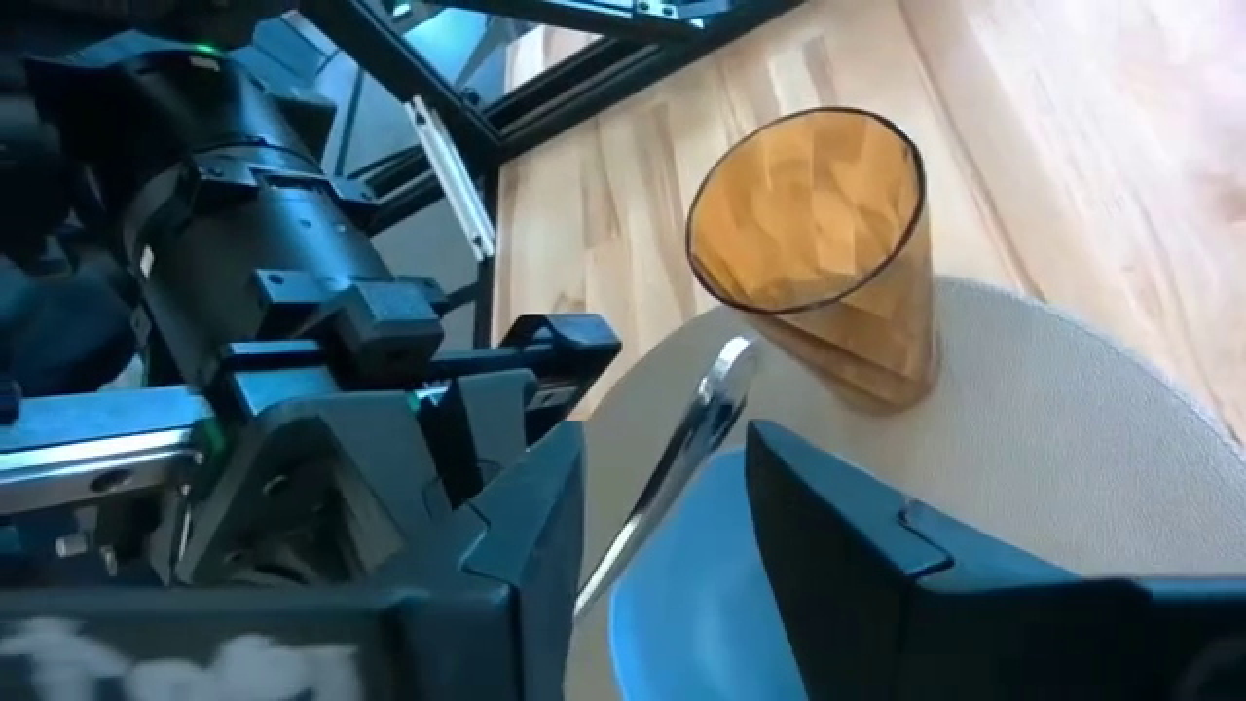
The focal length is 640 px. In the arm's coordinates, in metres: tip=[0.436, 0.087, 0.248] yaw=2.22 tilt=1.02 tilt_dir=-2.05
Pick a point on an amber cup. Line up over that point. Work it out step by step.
Amber cup: at (818, 232)
Going straight down, the gripper lands at: (956, 614)
Error right in the picture ≈ -0.002 m
Error up in the picture ≈ 0.147 m
Picture right, in the arm's axes = (cos(yaw), sin(yaw)) = (cos(2.22), sin(2.22)) = (-0.605, 0.797)
Picture up, in the arm's axes = (-sin(yaw), cos(yaw)) = (-0.797, -0.605)
Move = error right × picture right + error up × picture up = -0.002 × (-0.605, 0.797) + 0.147 × (-0.797, -0.605) = (-0.116, -0.091) m
Goal = tip + move = (0.436, 0.087) + (-0.116, -0.091) = (0.320, -0.004) m
Distance to move = √((-0.116)² + (-0.091)²) = 0.147 m
Lined up to begin with (within 0.02 m)? 0.147 ≥ 0.02, so no
